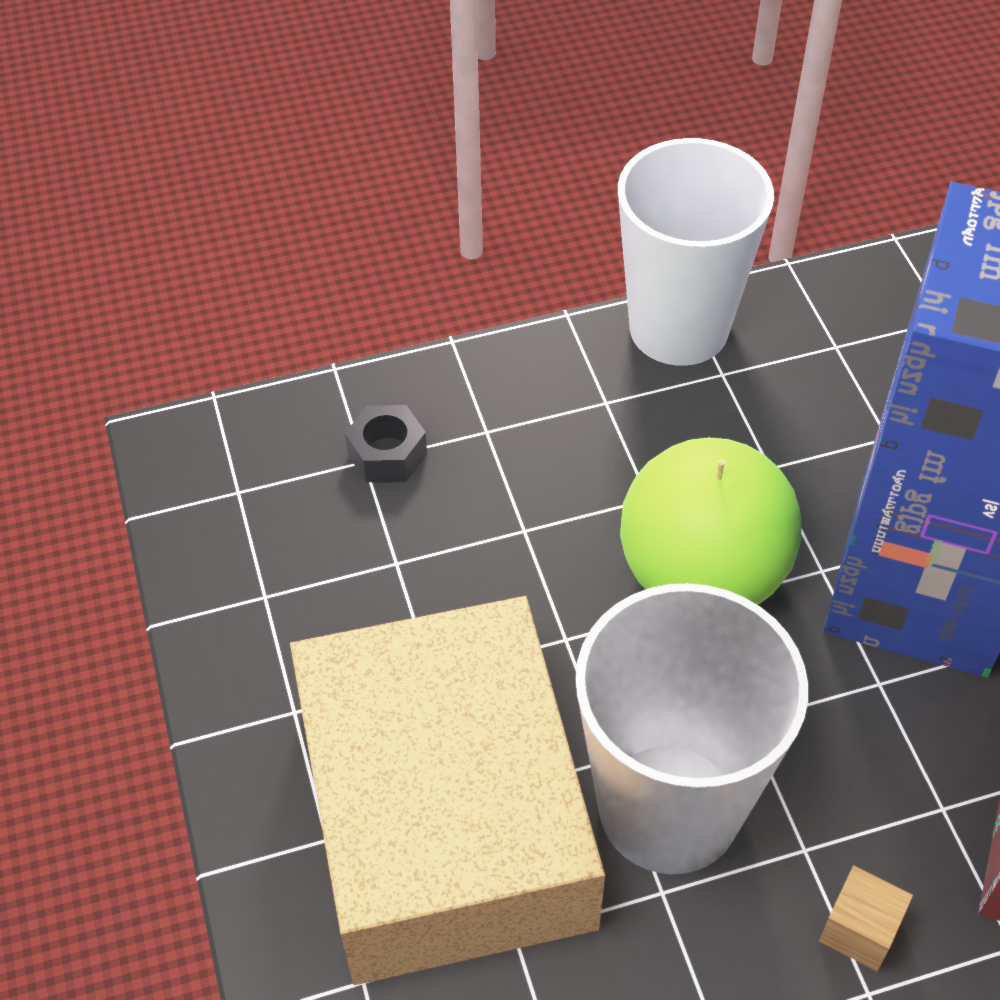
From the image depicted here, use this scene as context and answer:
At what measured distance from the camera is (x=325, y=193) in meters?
2.025

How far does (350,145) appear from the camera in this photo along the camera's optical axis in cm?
207.8

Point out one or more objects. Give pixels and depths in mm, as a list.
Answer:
- cube (865, 918): 581 mm
- cup (685, 718): 629 mm

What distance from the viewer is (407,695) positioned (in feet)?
1.976

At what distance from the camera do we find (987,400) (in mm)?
538

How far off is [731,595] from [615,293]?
137.8cm

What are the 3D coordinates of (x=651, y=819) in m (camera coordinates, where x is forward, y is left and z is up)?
(0.564, -0.054, -0.114)

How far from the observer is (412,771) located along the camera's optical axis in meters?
0.584

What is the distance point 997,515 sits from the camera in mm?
582

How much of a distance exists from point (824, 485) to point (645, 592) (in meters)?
0.186

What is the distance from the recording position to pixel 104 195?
6.650 feet

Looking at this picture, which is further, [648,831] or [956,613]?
[956,613]

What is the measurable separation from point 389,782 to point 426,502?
17.5cm

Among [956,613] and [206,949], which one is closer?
[956,613]

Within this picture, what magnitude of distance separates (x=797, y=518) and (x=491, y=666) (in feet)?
0.475

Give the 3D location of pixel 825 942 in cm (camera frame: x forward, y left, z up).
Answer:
(59.8, -12.3, -16.7)

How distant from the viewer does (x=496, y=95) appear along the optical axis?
2.133 metres

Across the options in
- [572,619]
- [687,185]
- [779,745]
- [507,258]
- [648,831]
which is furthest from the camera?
[507,258]
